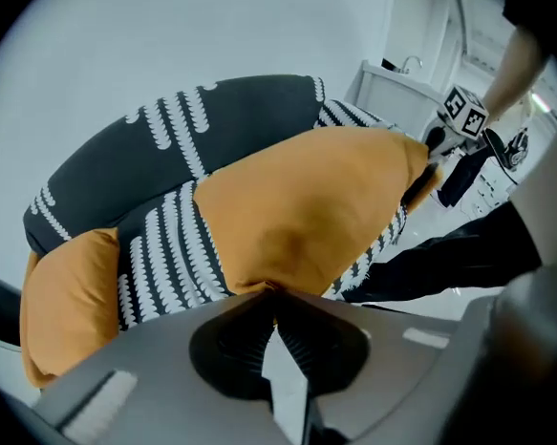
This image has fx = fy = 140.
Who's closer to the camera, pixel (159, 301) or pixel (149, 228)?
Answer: pixel (159, 301)
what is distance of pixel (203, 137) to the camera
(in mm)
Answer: 414
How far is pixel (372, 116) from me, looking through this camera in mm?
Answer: 450
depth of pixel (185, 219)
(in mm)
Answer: 399
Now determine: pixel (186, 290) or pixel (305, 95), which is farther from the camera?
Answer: pixel (305, 95)
